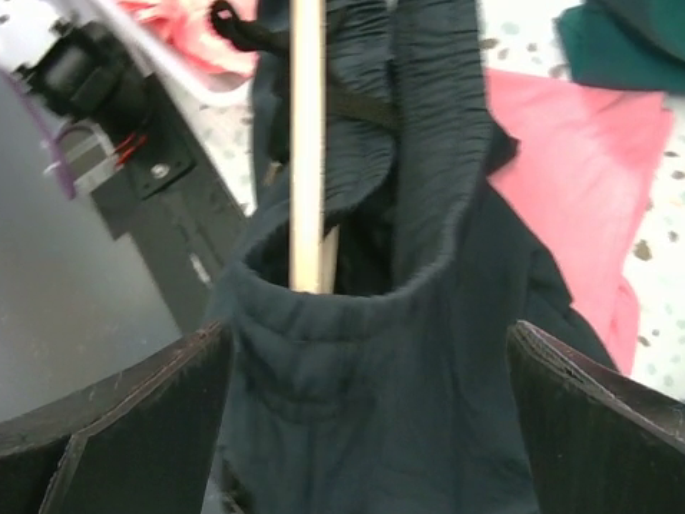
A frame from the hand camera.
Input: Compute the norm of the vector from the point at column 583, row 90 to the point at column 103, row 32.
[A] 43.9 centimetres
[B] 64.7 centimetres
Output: [A]
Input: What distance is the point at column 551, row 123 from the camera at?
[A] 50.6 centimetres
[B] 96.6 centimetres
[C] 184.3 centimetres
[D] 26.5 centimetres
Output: [A]
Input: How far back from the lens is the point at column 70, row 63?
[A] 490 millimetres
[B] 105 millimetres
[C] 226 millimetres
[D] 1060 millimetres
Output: [A]
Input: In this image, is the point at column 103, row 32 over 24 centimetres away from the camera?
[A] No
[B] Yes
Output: [B]
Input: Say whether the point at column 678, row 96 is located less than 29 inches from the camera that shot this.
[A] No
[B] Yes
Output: [B]
